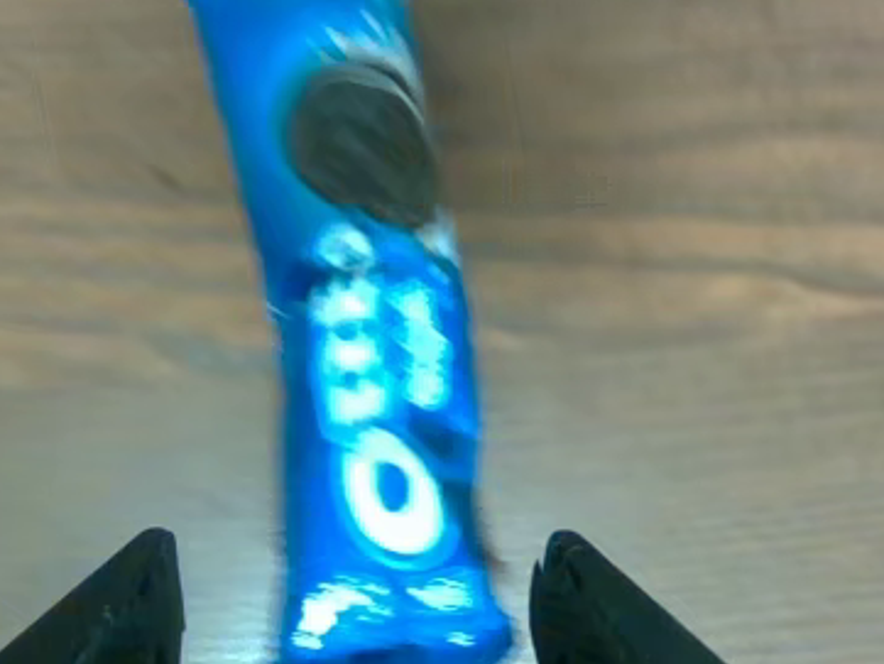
- fingertips to the barcoded blue packet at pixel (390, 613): 0.09 m
